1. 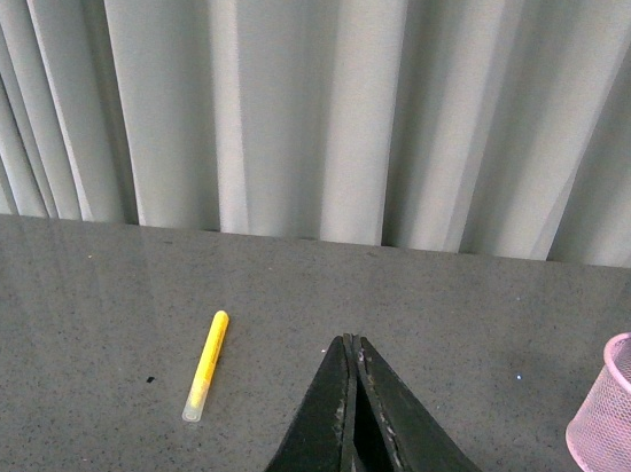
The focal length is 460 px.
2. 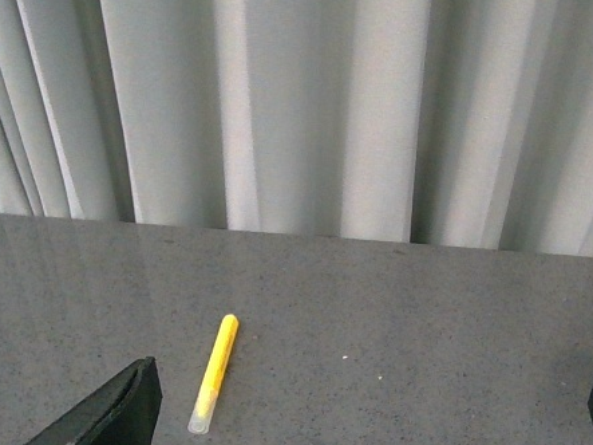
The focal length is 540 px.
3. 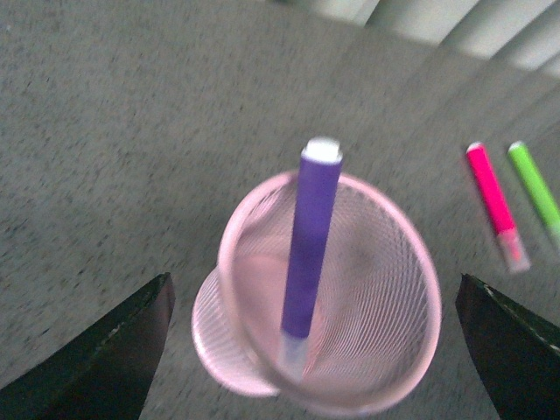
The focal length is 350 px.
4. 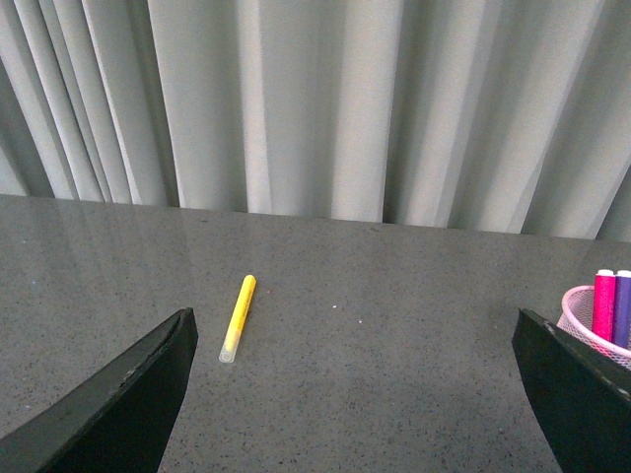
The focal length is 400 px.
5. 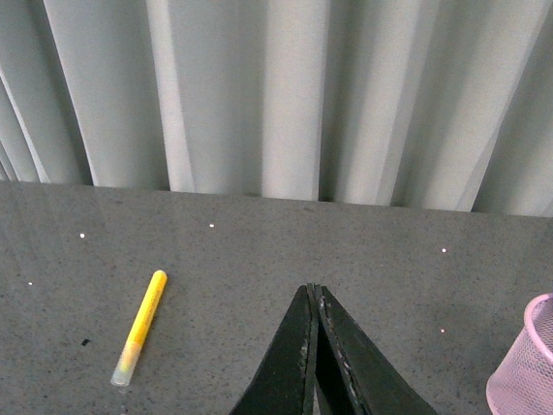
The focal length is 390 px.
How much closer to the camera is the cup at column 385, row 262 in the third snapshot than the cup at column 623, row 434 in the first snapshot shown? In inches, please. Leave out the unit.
6.7

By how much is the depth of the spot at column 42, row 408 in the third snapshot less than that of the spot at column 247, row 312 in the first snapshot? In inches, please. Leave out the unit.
18.0

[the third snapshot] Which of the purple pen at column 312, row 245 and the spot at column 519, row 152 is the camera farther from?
spot at column 519, row 152

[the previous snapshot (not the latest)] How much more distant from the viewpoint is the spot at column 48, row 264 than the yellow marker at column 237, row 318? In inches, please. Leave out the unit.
3.9

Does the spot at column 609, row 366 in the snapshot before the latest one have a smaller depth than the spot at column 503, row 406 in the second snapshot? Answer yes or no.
yes

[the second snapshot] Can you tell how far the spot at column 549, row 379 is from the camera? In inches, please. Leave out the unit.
17.7

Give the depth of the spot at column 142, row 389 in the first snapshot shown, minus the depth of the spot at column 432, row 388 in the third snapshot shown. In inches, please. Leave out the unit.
6.8

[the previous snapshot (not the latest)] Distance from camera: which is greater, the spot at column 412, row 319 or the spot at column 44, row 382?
spot at column 412, row 319

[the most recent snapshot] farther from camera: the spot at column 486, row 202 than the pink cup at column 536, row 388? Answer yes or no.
yes

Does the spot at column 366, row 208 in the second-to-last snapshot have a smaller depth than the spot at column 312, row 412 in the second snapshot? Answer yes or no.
no

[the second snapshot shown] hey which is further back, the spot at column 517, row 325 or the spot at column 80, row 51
spot at column 80, row 51

